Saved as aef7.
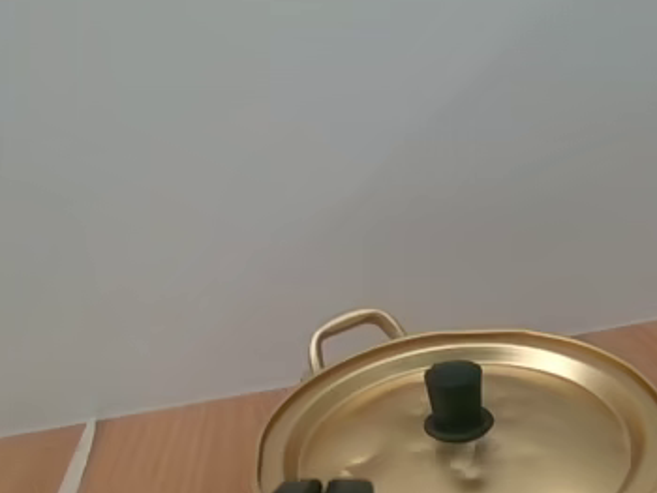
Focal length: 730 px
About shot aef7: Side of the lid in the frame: right.
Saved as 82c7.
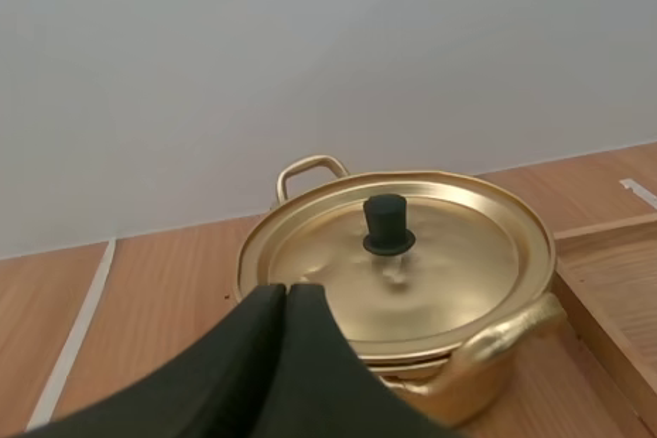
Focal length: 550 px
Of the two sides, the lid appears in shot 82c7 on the right.
